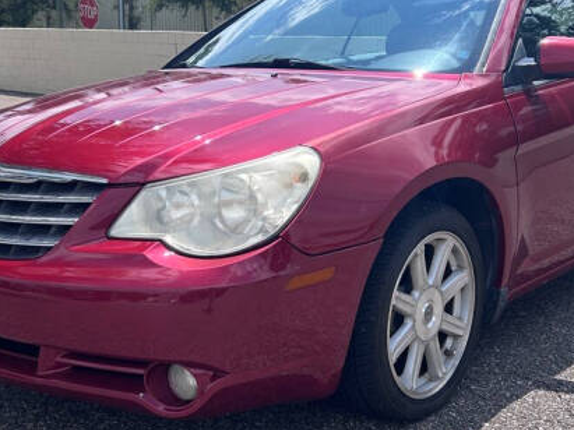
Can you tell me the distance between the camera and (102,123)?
3014 millimetres

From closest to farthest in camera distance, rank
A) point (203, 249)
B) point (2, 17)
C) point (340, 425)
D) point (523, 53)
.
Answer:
point (203, 249) → point (340, 425) → point (523, 53) → point (2, 17)

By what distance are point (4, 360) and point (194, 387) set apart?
2.12 ft

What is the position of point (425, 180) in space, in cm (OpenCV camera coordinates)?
(44, -11, 295)

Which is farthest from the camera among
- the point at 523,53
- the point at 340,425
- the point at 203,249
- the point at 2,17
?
the point at 2,17

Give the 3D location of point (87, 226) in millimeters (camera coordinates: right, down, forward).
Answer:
(-567, 34, 2592)

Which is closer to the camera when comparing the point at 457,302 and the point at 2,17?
the point at 457,302

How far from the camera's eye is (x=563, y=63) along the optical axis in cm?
353

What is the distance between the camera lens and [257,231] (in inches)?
99.3

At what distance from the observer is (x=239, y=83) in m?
3.49

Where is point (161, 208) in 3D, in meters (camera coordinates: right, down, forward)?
(-0.35, -0.02, 2.57)

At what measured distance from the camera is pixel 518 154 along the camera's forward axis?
343 centimetres

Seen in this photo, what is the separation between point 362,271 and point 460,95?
0.86 meters

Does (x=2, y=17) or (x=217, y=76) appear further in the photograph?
(x=2, y=17)

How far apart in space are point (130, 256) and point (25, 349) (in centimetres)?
53

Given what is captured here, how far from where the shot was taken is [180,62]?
436 cm

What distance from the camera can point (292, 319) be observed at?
259 cm

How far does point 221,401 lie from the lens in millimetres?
2562

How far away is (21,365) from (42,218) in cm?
45

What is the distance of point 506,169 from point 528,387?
2.71 feet

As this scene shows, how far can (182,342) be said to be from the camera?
245 centimetres

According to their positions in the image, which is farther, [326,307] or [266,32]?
[266,32]

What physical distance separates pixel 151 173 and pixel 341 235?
0.57m
